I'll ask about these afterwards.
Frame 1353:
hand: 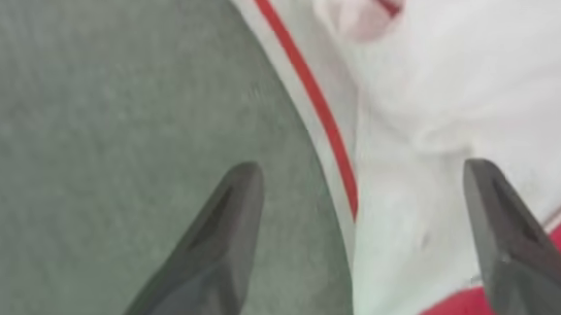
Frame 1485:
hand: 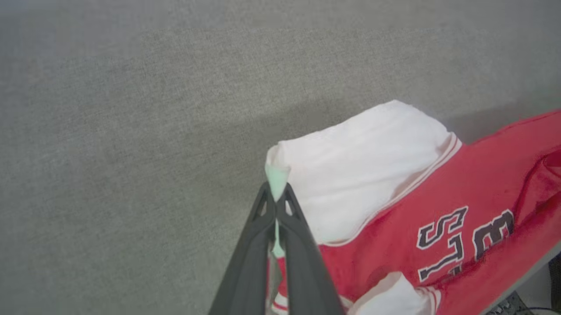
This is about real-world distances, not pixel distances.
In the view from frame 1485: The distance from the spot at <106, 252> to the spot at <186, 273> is 0.068 m.
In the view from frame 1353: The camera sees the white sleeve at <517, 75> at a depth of 0.152 m.
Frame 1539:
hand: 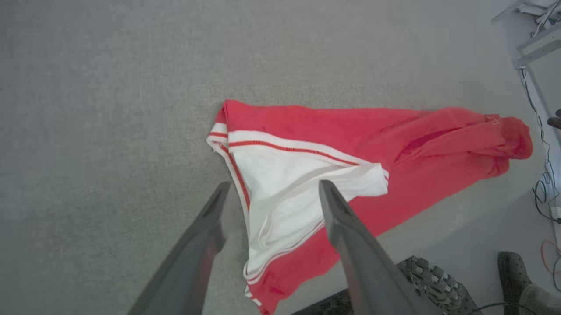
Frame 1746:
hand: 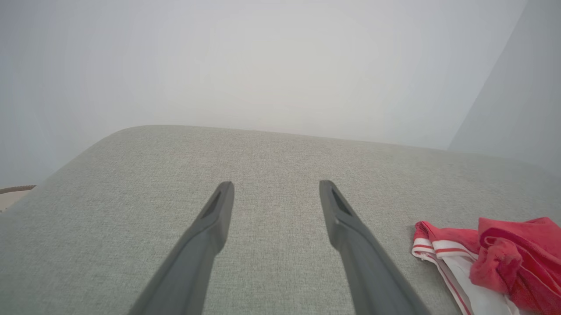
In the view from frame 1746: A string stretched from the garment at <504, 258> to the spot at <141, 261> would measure 0.317 m.
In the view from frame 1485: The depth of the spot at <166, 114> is 0.202 m.
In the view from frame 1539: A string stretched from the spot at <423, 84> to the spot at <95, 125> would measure 0.414 m.
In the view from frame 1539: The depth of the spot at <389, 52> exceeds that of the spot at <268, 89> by 0.072 m.
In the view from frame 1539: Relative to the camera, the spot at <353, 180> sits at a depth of 0.229 m.
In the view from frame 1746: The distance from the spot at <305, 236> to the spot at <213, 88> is 0.517 m.
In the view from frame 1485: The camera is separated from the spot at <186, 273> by 0.186 m.
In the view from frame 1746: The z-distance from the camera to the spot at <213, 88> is 0.621 m.
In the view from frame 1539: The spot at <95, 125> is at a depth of 0.194 m.
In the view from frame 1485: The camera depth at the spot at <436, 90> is 0.261 m.
